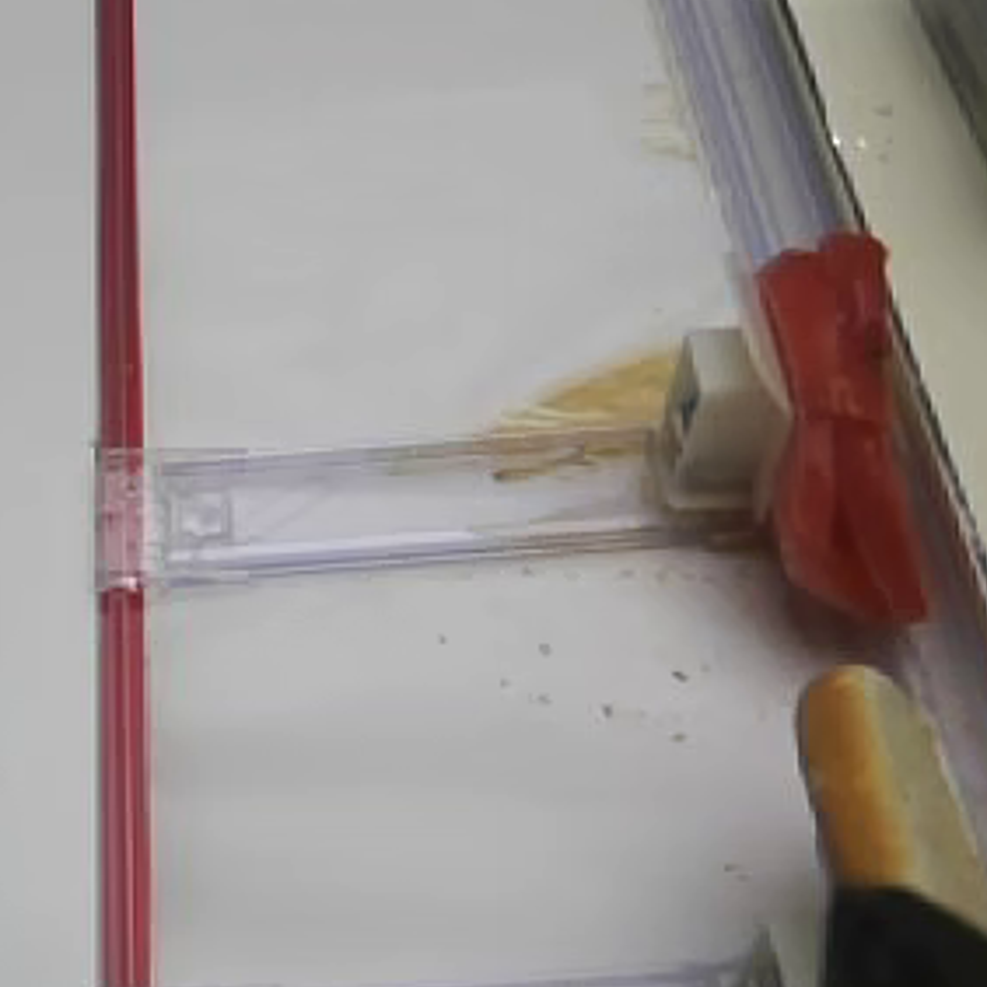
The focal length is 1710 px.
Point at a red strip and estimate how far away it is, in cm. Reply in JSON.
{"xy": [127, 873], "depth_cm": 36.0}
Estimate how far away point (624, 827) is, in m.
0.358
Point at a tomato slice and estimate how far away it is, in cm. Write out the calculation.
Pixel: (845, 505)
Edges: (811, 252), (858, 617)
Span in the image = sqrt((858 - 811)^2 + (617 - 252)^2) = 368 px
Physical span: about 8.0 cm
Depth = focal length * physical span / span in the image = 1710 * 8.0 / 368 = 37.2 cm
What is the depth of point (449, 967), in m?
0.344
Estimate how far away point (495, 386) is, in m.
0.427
